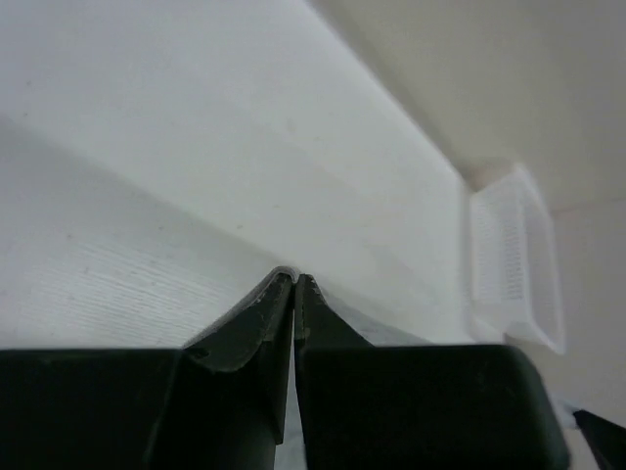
closer to camera (the point at (290, 222) vs the point at (422, 193)) - the point at (290, 222)
camera-to-point at (63, 409) distance - 31 mm
camera depth of the point at (168, 78) - 326 mm
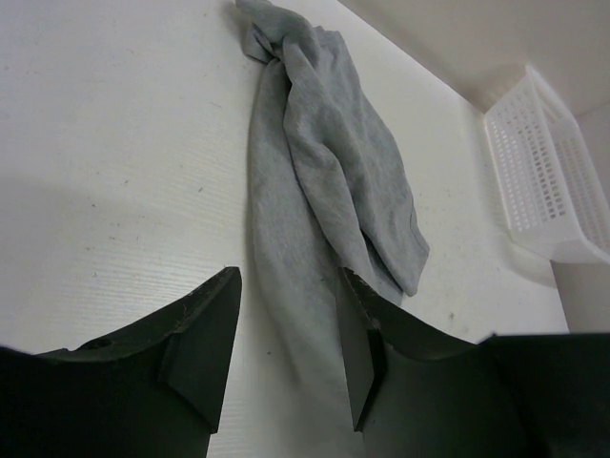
closer to camera (the point at (94, 269) vs the point at (246, 227)) - the point at (94, 269)
camera-to-point at (396, 135) distance - 504 mm
camera depth of the point at (107, 193) - 251 mm
